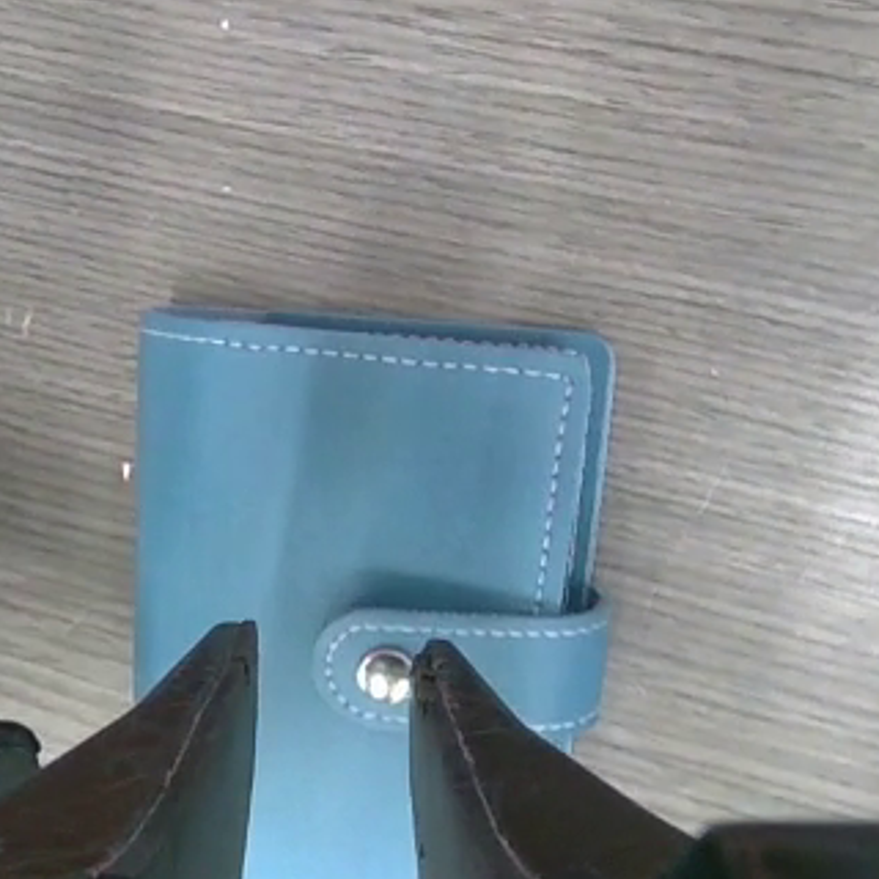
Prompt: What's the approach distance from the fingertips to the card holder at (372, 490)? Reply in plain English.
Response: Approximately 1.2 in.

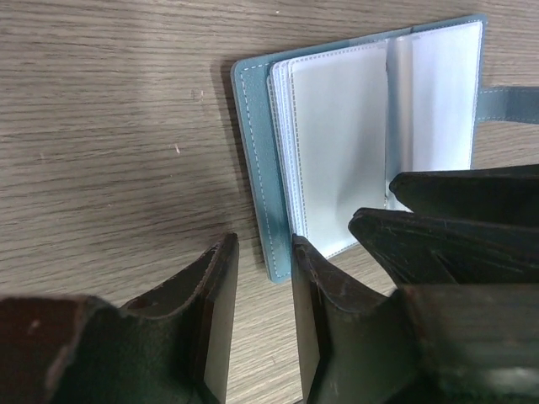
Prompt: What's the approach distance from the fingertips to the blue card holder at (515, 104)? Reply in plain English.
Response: Approximately 3.6 in.

